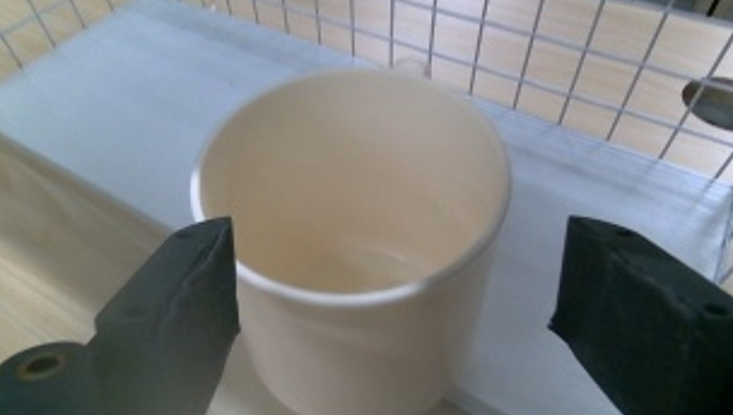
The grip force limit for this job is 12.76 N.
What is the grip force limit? 12.76 N
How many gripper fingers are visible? Two gripper fingers
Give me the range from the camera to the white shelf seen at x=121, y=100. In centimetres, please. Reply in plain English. It's about 30.4 cm away.
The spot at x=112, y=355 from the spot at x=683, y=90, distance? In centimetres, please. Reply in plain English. Straight line: 34.8 cm.
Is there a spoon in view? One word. No
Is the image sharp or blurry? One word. Blurry
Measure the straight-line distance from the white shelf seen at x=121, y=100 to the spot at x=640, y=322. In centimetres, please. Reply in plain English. roughly 30.2 cm
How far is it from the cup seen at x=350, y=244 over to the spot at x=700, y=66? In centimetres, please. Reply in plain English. About 25.5 cm, straight-line.
